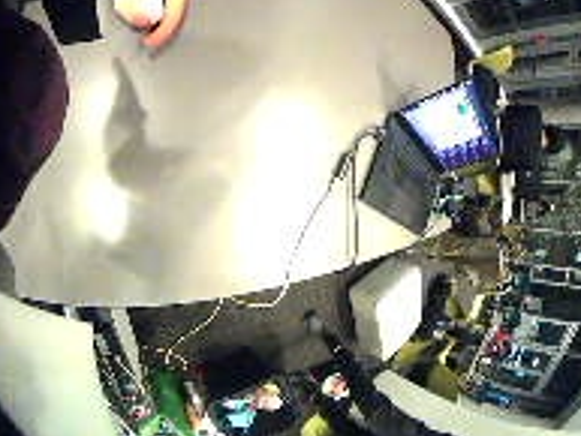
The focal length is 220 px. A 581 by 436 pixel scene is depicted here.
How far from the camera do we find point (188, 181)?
0.330m

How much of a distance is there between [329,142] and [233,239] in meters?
0.266

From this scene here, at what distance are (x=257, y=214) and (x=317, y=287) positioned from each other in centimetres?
110.2

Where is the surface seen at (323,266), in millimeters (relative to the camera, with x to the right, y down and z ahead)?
(70, 108, 503)

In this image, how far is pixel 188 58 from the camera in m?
0.279

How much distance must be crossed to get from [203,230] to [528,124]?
1629mm

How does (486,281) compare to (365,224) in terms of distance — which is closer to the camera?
(365,224)

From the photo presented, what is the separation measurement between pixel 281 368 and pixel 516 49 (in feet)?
15.102

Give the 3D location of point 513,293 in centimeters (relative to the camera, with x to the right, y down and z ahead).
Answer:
(541.3, 232.0, 398.6)

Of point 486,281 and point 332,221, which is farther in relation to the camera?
point 486,281

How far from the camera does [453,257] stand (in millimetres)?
1328

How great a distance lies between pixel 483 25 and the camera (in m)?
1.638

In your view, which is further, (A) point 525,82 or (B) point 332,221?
(A) point 525,82

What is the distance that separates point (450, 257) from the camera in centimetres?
134.9

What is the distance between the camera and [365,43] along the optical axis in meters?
0.435

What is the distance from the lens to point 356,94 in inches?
17.86

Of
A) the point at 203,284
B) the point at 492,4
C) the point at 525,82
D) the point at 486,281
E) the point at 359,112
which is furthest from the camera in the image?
the point at 525,82

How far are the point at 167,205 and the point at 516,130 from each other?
1.646 meters

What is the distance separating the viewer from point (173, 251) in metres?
0.341

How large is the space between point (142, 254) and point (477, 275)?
1707 millimetres

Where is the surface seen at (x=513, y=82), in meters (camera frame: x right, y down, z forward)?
(4.085, -2.319, 2.356)

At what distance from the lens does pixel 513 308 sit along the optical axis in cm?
389.8

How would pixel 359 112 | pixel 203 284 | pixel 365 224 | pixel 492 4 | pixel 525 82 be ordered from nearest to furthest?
1. pixel 203 284
2. pixel 359 112
3. pixel 365 224
4. pixel 492 4
5. pixel 525 82
